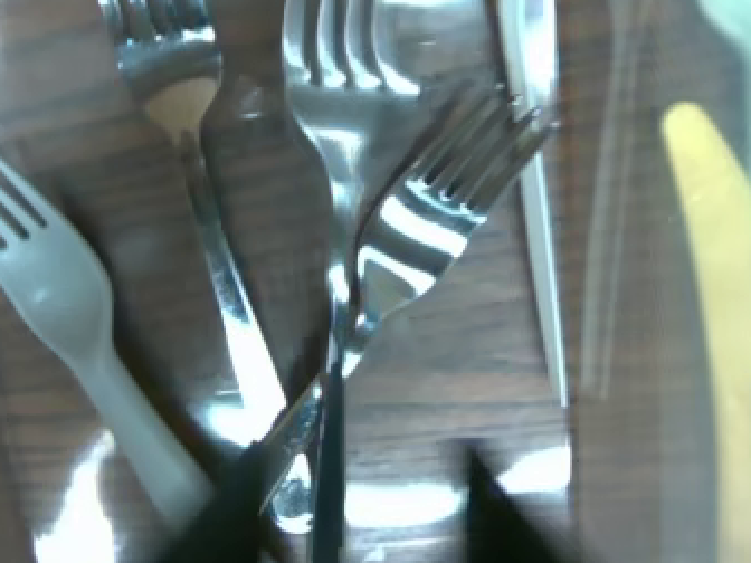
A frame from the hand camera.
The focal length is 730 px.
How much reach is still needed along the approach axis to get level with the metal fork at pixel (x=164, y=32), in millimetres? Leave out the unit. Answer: 110
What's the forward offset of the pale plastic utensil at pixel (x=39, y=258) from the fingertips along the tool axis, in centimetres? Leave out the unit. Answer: 9.6
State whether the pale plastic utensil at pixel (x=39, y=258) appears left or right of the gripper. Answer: left
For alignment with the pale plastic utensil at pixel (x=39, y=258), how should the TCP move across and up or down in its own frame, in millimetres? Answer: 87 to the left; 25 down
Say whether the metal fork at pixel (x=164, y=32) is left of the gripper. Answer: yep
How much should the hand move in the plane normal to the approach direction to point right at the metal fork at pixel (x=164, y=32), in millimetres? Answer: 50 to the left; 32 up
